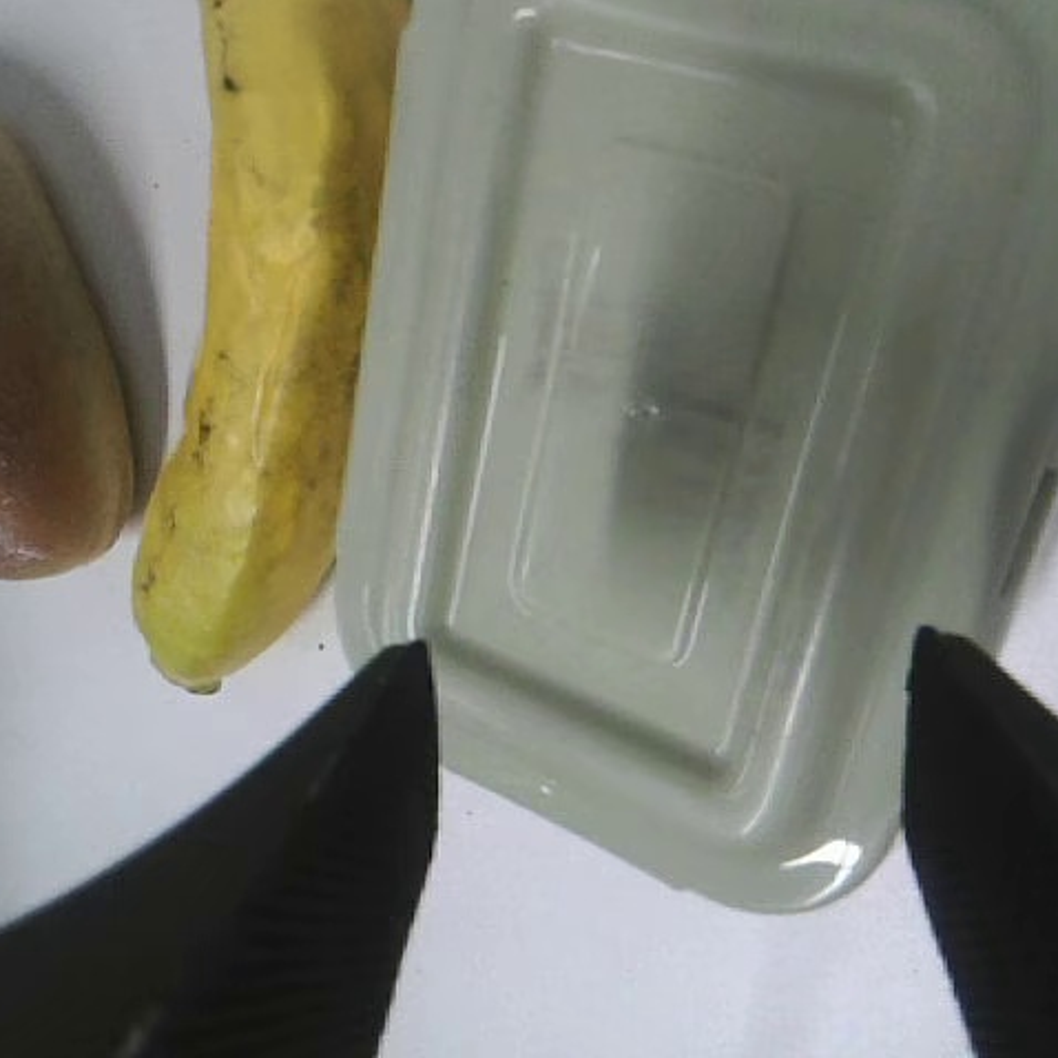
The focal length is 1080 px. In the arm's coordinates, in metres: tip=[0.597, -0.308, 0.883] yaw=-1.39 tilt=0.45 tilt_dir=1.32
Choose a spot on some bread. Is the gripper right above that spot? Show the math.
Bread: pixel (45, 417)
Where the gripper would land: (751, 622)
Gap right in the image ≈ -0.177 m
Gap up in the image ≈ 0.009 m
Image right, in the arm's axes = (cos(yaw), sin(yaw)) = (cos(-1.39), sin(-1.39)) = (0.180, -0.984)
Image up, in the arm's axes = (-sin(yaw), cos(yaw)) = (0.984, 0.180)
Move = gap right × image right + gap up × image up = -0.177 × (0.180, -0.984) + 0.009 × (0.984, 0.180) = (-0.023, 0.176) m
Target = tip + move = (0.597, -0.308) + (-0.023, 0.176) = (0.574, -0.132) m
Distance to move = √((-0.023)² + 0.176²) = 0.177 m
Lined up (within 0.02 m)? 0.177 ≥ 0.02, so no
